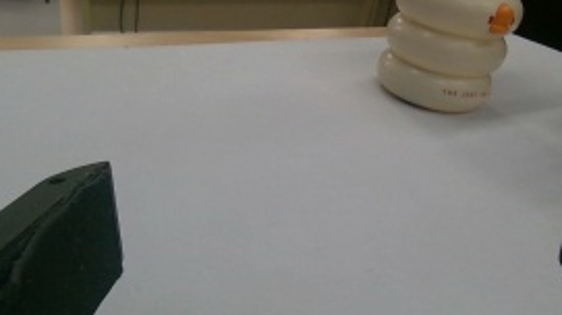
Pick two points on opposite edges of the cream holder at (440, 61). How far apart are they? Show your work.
Real size ~ 9.6 cm
Edge pixels: (388, 28), (502, 59)
Size in the image = sqrt((502 - 388)**2 + (59 - 28)**2) = 118 px
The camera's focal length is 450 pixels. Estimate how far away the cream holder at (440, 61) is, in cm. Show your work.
Depth = focal length * real size / size in the image = 450 * 9.6 / 118 = 36.6 cm
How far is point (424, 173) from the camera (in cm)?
29.7
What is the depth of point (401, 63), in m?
0.386
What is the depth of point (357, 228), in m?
0.237
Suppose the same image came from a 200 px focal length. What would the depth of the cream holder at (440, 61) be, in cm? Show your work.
Depth = focal length * real size / size in the image = 200 * 9.6 / 118 = 16.3 cm
